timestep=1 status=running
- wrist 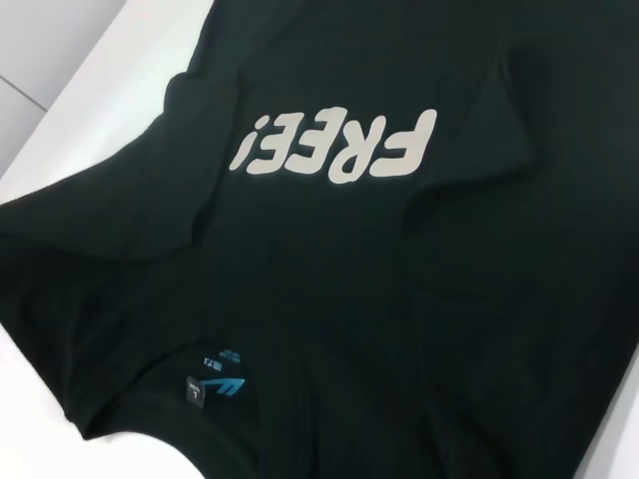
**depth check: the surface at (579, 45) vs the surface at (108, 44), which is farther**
The surface at (108, 44)

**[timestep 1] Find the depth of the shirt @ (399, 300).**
About 307 millimeters

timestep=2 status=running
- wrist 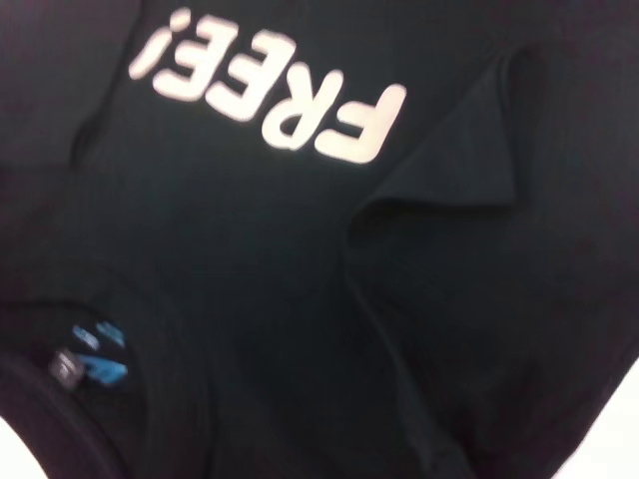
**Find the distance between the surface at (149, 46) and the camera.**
About 376 millimeters

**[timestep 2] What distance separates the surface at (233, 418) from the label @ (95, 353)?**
About 83 millimeters

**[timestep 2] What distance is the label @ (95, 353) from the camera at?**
About 299 millimeters

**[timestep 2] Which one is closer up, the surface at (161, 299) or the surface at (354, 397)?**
The surface at (354, 397)

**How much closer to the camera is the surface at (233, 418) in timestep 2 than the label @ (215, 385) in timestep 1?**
86 millimeters

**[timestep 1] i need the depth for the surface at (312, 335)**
About 328 millimeters

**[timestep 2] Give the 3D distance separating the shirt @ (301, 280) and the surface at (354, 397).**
About 61 millimeters

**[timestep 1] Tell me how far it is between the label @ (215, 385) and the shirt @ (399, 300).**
About 123 millimeters

